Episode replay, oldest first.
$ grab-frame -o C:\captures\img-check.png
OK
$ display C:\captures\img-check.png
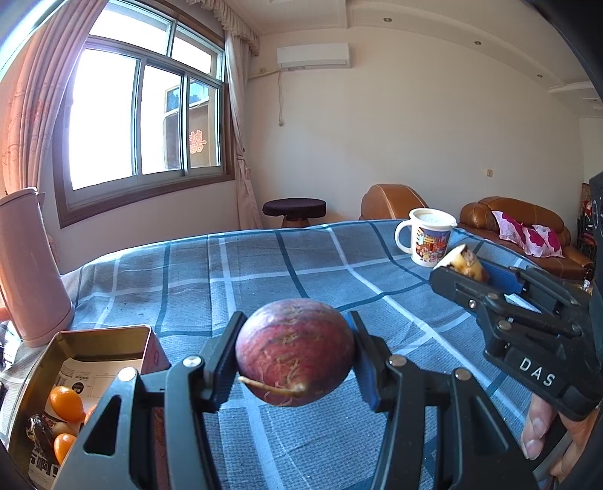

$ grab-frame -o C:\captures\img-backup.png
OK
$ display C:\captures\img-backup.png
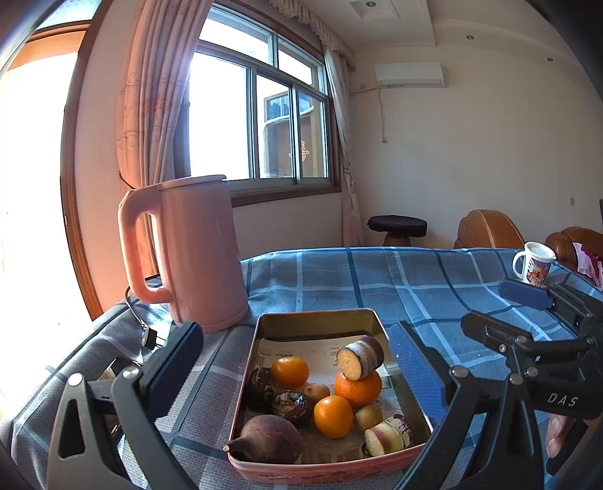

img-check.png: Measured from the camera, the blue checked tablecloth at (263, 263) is 37.9 cm away.
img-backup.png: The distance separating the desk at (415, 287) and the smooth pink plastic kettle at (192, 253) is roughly 38.9 cm.
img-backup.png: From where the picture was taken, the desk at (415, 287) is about 39.7 cm away.
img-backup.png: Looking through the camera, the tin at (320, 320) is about 29.1 cm away.
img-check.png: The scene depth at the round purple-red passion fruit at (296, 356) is 7.3 cm.
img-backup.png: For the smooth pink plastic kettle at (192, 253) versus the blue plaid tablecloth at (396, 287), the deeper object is the blue plaid tablecloth.
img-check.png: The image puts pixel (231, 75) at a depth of 165.8 cm.
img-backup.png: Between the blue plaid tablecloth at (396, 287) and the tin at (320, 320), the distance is 19.2 cm.
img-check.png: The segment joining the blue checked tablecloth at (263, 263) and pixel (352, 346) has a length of 30.1 cm.
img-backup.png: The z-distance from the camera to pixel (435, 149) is 192.1 cm.
